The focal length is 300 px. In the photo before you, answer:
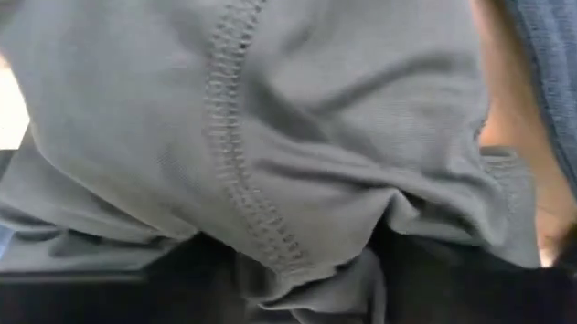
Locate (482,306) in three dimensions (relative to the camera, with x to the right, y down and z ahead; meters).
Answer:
(0.034, 0.025, 0.052)

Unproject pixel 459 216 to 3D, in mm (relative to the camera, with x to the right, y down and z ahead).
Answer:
(43, 14, 74)

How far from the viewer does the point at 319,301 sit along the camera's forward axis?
0.090 meters

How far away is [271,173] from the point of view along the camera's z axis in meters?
0.069

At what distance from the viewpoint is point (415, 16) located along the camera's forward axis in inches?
2.62

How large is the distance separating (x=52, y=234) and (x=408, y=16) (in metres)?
0.111

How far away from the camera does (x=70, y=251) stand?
85 mm

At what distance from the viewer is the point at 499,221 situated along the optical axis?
0.078m

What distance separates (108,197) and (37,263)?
33 millimetres

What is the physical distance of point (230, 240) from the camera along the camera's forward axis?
7.2 cm

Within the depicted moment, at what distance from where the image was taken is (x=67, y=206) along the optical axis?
7.7 cm

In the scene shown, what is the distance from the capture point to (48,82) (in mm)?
68

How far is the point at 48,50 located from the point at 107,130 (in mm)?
23

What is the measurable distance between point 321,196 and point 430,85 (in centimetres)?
3.7

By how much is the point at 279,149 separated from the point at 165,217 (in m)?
0.034

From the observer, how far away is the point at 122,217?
7.7cm

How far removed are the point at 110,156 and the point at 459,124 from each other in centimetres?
8.4

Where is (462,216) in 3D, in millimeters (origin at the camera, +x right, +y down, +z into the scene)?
(43, 14, 74)
